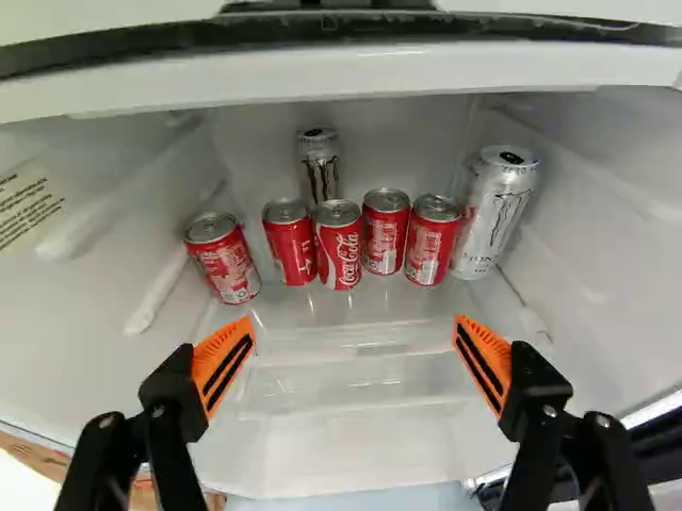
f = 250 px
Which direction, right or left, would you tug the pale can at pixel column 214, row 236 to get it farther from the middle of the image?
left
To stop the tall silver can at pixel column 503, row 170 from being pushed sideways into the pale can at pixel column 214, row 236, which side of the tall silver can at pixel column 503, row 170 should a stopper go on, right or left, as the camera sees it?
left
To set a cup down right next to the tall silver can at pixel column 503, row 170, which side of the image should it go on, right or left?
right
